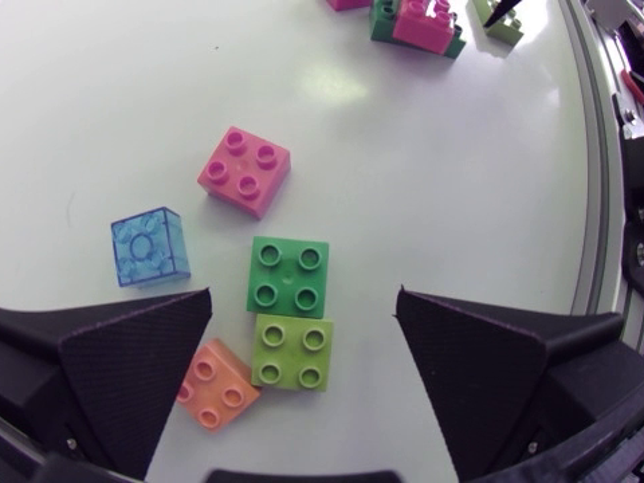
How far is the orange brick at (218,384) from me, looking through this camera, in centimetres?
approximately 11.1 centimetres
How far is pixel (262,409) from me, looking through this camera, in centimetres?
approximately 12.9 centimetres
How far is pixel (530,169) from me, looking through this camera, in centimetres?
approximately 16.1 centimetres
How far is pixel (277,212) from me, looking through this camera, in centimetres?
approximately 14.4 centimetres
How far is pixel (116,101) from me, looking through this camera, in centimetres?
approximately 14.6 centimetres
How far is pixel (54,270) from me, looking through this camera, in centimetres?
approximately 12.8 centimetres
